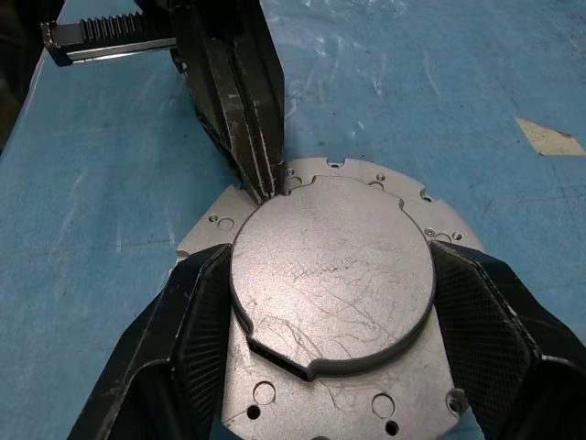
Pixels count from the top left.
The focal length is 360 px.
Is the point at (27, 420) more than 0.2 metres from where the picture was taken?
No.
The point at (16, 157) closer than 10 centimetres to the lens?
No.
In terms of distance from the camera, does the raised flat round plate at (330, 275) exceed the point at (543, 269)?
No.
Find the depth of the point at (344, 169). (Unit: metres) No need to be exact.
It's 0.12 metres away.
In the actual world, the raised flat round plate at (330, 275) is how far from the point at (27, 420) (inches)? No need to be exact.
That's roughly 4 inches.
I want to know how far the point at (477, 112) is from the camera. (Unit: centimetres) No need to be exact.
Approximately 19 centimetres.
